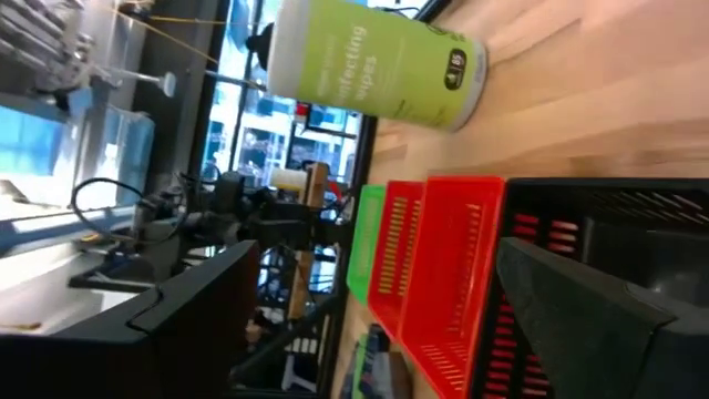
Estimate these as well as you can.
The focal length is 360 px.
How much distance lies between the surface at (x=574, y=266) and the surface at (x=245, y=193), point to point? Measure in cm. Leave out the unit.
53.6
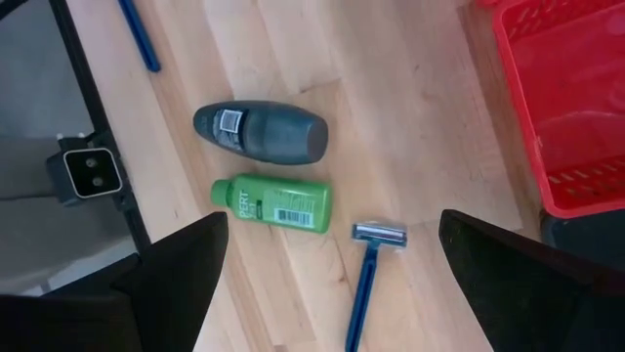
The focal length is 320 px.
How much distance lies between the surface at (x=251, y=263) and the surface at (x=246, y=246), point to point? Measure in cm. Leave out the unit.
1.6
